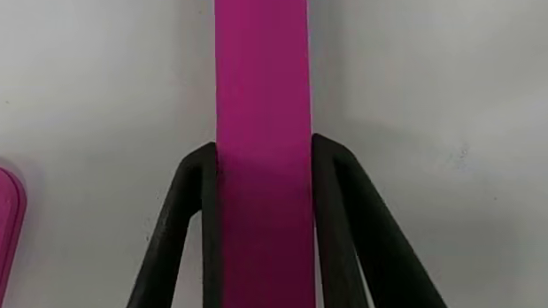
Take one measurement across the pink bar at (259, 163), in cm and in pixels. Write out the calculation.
Real span ≈ 1.9 cm
Edges: (218, 165), (311, 161)
Apparent span = √((311 - 218)² + (165 - 161)²) = 93 px
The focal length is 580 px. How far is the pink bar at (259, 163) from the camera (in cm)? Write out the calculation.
Distance from the camera = focal length × real span / apparent span = 580 × 1.9 / 93 = 11.8 cm
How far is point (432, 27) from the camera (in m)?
0.133
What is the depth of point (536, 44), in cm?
13.1
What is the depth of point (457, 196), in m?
0.129
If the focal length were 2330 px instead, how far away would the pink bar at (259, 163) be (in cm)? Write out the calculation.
Distance from the camera = focal length × real span / apparent span = 2330 × 1.9 / 93 = 47.6 cm
